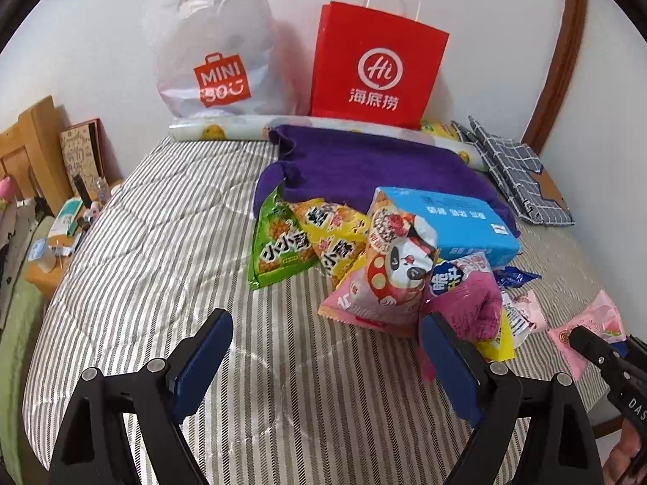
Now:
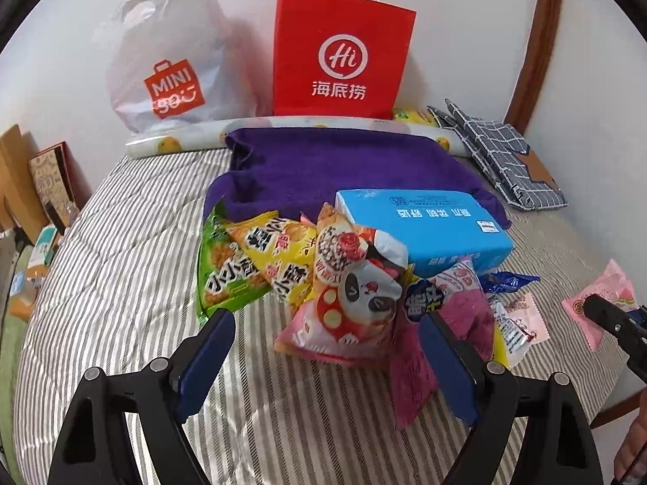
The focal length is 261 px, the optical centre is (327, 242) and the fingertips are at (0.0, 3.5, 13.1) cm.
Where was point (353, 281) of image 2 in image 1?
[396, 253]
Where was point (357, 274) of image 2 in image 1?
[399, 248]
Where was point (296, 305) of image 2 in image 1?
[338, 277]
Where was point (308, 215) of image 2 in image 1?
[349, 205]
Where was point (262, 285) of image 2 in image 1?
[310, 259]
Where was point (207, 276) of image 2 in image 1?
[263, 245]
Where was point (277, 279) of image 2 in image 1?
[327, 253]
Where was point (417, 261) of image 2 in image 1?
[442, 247]
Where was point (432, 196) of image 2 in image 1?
[454, 200]
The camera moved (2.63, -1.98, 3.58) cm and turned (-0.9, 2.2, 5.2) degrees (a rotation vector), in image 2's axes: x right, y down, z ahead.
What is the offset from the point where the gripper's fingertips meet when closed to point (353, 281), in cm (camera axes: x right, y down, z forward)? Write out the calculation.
Match in image 1: (396, 253)
Lens distortion: small
Corrected for the turn = (396, 253) rotated by (0.9, -2.2, -5.2) degrees = (386, 243)
Parallax in y = 243 - 281 = -38 px
Pixels from centre = 243 - 242 = 1 px
Depth = (focal length × move down - pixels from centre × move ahead) / parallax = (261 × (-1.98) - 1 × 3.58) / (-38) = (-516.78 - 3.58) / (-38) = -520.36 / (-38) = 13.7 cm
Right of the camera = (x - centre x) × depth / focal length = (353 - 327) × 13.7 / 261 = 1.4 cm
Down from the camera = (y - centre y) × depth / focal length = (281 - 242) × 13.7 / 261 = 2.0 cm
From the fingertips = (right, down, depth) - fingertips = (1.4, 2.0, 13.7) - (0.0, 3.5, 13.1) = (1.4, -1.5, 0.6) cm
Would the fingertips close on that exact spot? maybe
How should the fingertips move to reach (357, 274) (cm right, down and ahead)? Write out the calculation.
Match in image 1: (399, 248)
Lens distortion: small
Corrected for the turn = (399, 248) rotated by (0.9, -2.2, -5.2) degrees = (388, 238)
Parallax in y = 238 - 274 = -36 px
Pixels from centre = 238 - 242 = -4 px
Depth = (focal length × move down - pixels from centre × move ahead) / parallax = (261 × (-1.98) - (-4) × 3.58) / (-36) = (-516.78 - (-14.32)) / (-36) = -502.46 / (-36) = 14.0 cm
Right of the camera = (x - centre x) × depth / focal length = (357 - 327) × 14.0 / 261 = 1.6 cm
Down from the camera = (y - centre y) × depth / focal length = (274 - 242) × 14.0 / 261 = 1.7 cm
From the fingertips = (right, down, depth) - fingertips = (1.6, 1.7, 14.0) - (0.0, 3.5, 13.1) = (1.6, -1.8, 0.9) cm
Would the fingertips close on that exact spot? maybe
